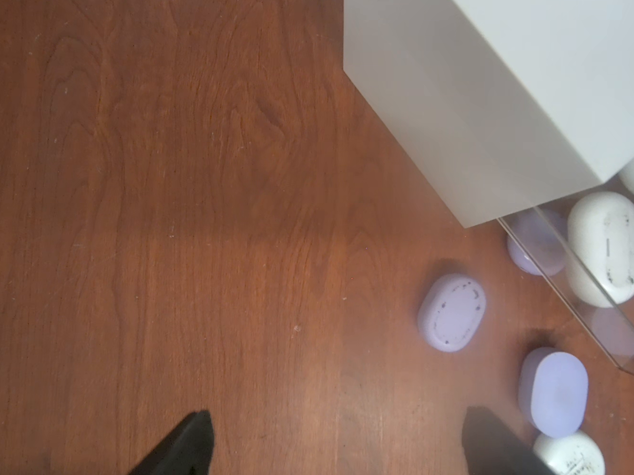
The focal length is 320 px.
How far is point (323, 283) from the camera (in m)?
0.27
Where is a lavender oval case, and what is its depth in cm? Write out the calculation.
Location: (454, 306)
Edges: (433, 346), (470, 278)
Size in pixels = sqrt((470 - 433)**2 + (346 - 278)**2) = 77 px
True size ~ 5.6 cm
Distance = focal length * true size / size in pixels = 320 * 5.6 / 77 = 23.3 cm
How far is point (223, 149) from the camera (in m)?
0.28
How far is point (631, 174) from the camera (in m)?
0.21
